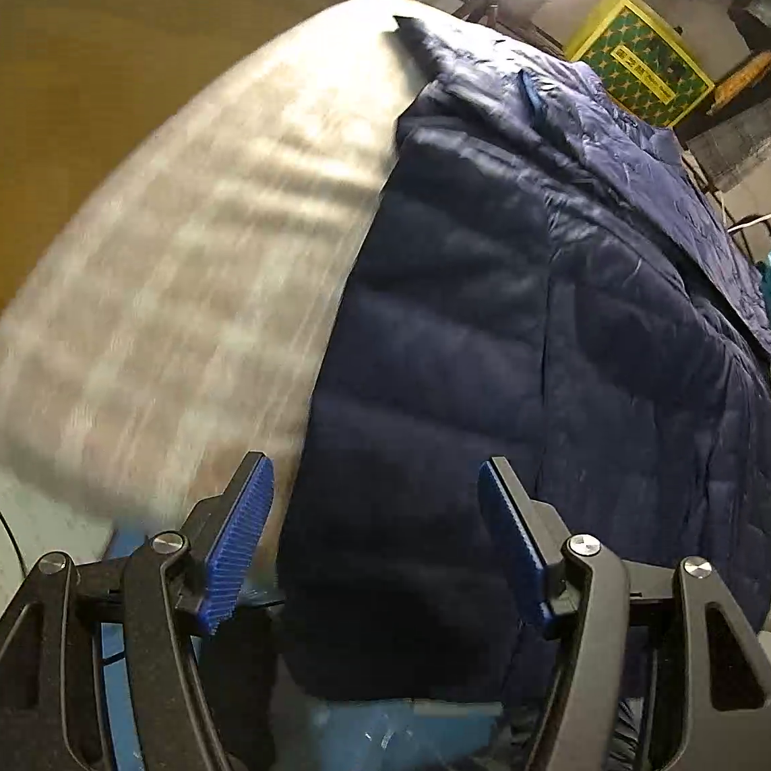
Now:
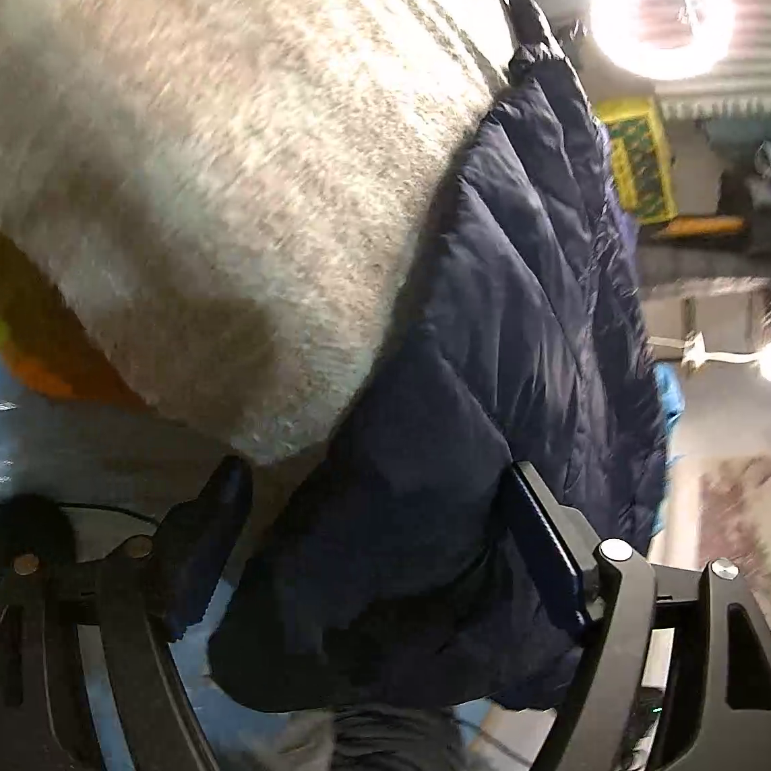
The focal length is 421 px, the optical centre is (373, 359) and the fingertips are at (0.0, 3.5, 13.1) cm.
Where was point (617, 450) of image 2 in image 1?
[670, 436]
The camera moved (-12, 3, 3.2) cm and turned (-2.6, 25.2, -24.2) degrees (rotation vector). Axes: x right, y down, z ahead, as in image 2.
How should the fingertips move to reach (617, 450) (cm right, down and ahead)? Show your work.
Match in image 1: (670, 436)
Lens distortion: noticeable, but triangulation still works here
Corrected for the turn = (670, 436) rotated by (2.6, -25.2, 24.2) degrees = (408, 467)
Disparity in x = 408 − 617 = -209 px
Pixels from centre = 408 − 373 = 35 px
Depth = (focal length × move right − pixels from centre × move ahead) / disparity = (421 × (-12) − 35 × 3.2) / (-209) = (-5052 − 112) / (-209) = -5164 / (-209) = 24.7 cm
Right of the camera ≈ 16.7 cm
Down from the camera ≈ 6.2 cm
Offset = (right, down, depth) − fingertips = (16.7, 6.2, 24.7) − (0.0, 3.5, 13.1) = (16.7, 2.7, 11.6) cm
Would the fingertips close on that exact spot? no
